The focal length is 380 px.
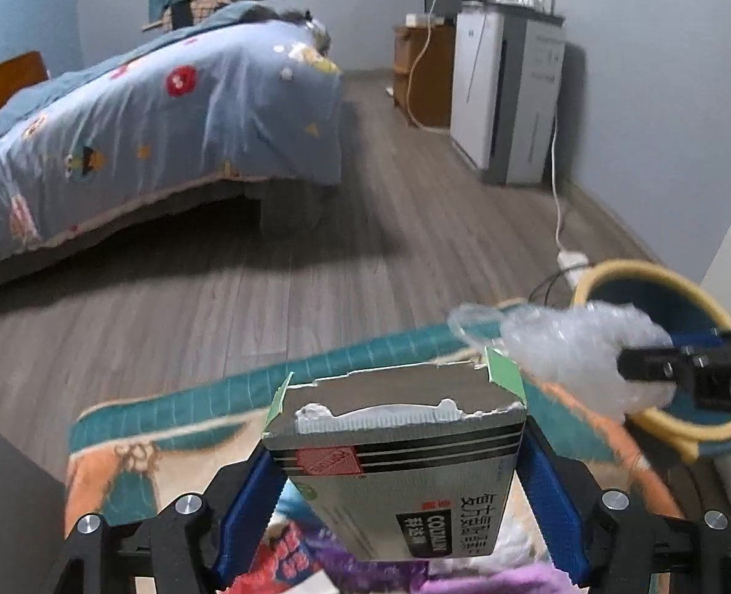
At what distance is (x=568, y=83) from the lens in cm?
95.1

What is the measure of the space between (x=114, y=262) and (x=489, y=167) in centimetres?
118.2

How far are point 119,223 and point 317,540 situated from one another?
0.951m

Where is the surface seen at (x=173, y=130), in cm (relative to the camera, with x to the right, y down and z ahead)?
(-43.2, -37.3, 70.8)

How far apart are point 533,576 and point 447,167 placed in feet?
4.156

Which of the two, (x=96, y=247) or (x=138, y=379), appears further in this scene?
(x=96, y=247)

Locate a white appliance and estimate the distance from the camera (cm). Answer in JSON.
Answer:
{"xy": [503, 103], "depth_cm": 97.2}

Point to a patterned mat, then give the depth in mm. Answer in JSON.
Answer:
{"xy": [115, 478], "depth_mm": 253}

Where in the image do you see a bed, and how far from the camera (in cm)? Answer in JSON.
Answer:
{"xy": [127, 127], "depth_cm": 69.2}

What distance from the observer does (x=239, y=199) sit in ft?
3.746

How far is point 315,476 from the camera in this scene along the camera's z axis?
102mm

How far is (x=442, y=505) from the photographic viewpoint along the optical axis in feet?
0.353

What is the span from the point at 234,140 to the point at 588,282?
69.8 centimetres

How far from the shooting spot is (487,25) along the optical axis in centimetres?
86.5

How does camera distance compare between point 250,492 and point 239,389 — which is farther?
point 239,389

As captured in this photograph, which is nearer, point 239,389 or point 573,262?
point 239,389

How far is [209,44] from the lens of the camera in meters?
0.678

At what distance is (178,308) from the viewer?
30.51 inches

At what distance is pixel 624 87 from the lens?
71.4 cm

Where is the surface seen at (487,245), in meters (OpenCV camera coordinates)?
(0.294, -0.130, 0.889)

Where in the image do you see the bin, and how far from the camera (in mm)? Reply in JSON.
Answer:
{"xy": [650, 293], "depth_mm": 395}
